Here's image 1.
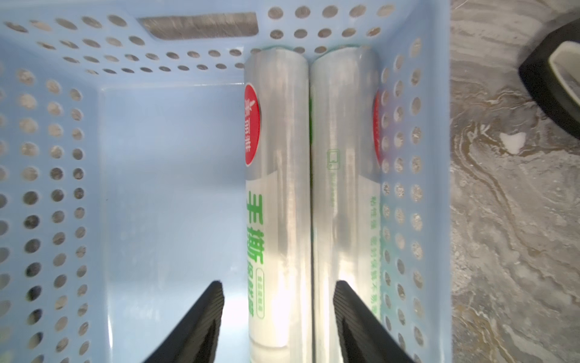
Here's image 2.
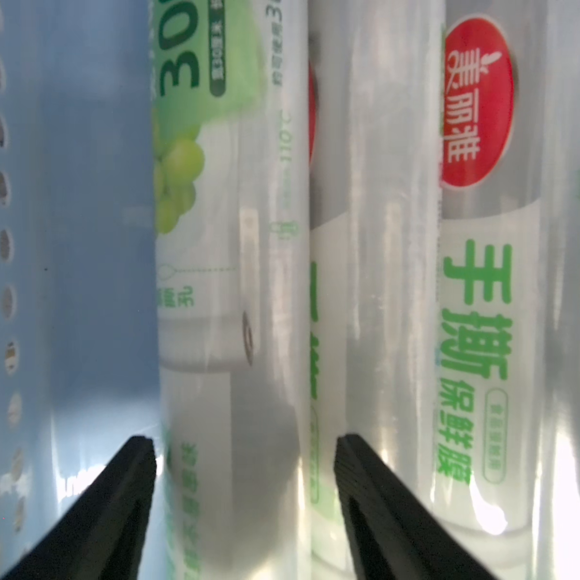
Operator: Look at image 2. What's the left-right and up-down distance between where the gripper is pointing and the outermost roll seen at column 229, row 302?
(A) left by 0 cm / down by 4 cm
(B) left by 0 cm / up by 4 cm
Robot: B
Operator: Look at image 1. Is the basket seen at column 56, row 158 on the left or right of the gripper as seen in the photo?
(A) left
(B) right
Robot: A
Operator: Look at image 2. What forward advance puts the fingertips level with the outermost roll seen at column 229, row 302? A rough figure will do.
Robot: 1 cm
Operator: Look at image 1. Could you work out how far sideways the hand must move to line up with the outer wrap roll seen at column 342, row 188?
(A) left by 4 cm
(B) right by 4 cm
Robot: B
